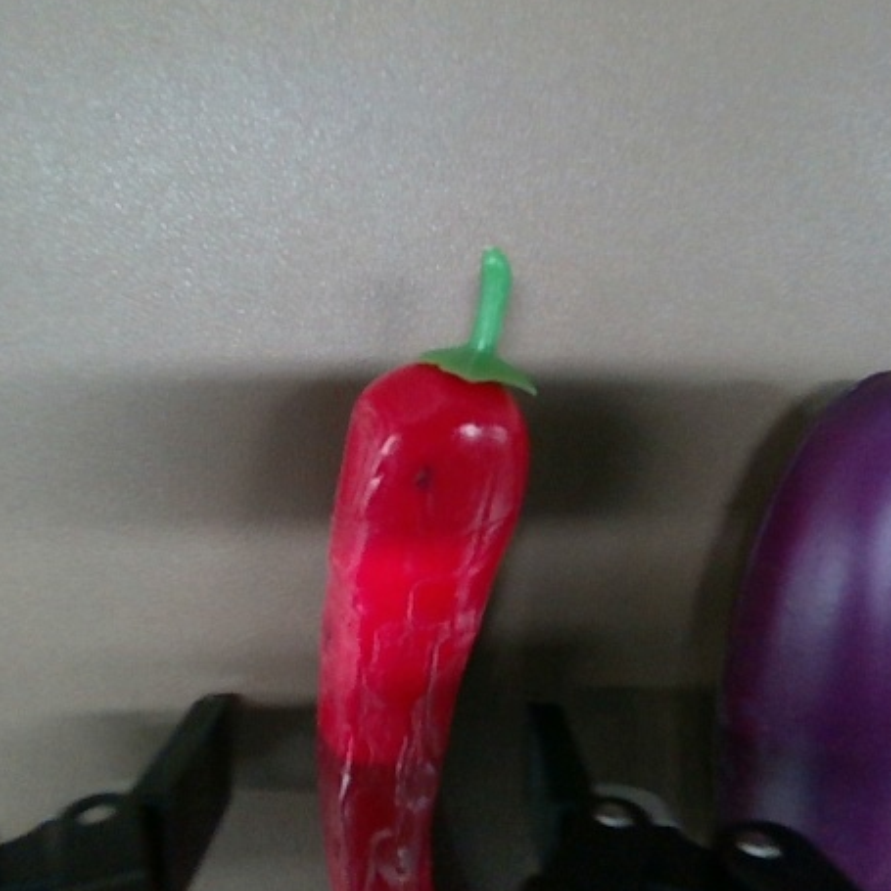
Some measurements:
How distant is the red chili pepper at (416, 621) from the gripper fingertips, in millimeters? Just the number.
53

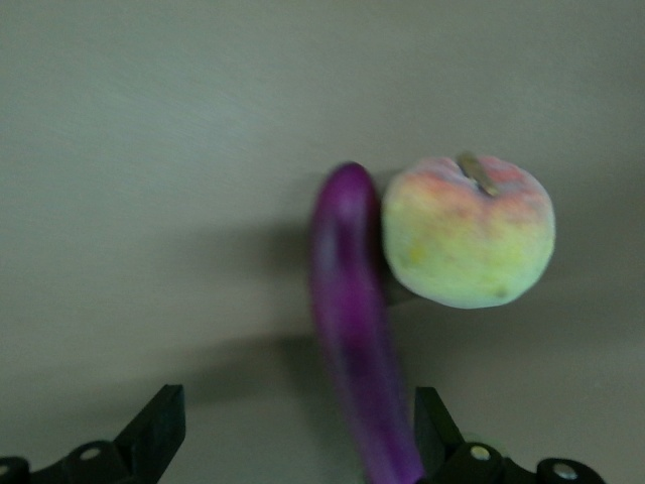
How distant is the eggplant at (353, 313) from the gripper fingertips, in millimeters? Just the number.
50

